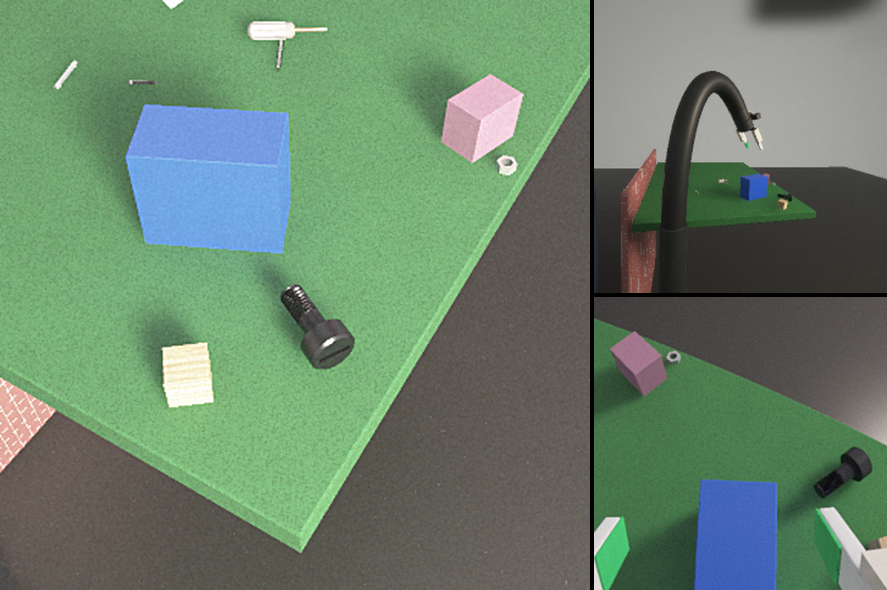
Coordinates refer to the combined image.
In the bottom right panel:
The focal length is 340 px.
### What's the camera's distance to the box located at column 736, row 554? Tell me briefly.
The depth of the box located at column 736, row 554 is 256 mm.

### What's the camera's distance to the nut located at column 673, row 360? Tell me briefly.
The depth of the nut located at column 673, row 360 is 434 mm.

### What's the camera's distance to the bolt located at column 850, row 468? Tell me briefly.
The depth of the bolt located at column 850, row 468 is 361 mm.

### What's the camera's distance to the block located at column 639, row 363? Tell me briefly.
The depth of the block located at column 639, row 363 is 381 mm.

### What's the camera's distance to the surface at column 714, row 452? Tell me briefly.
The depth of the surface at column 714, row 452 is 395 mm.

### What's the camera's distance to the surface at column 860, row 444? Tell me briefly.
The depth of the surface at column 860, row 444 is 404 mm.

